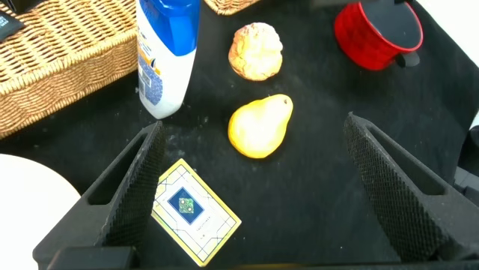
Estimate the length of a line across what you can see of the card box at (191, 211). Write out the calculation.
Physical size: about 5.9 cm
Edge pixels: (169, 233), (212, 192)
Size in the image = sqrt((212 - 169)^2 + (233 - 192)^2) = 59 px
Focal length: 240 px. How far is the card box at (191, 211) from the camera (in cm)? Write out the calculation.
Depth = focal length * physical size / size in the image = 240 * 5.9 / 59 = 24.0 cm
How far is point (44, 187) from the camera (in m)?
0.184
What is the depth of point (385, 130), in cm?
41.2
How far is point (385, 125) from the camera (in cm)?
41.7
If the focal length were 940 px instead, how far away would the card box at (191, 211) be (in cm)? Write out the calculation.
Depth = focal length * physical size / size in the image = 940 * 5.9 / 59 = 94.0 cm
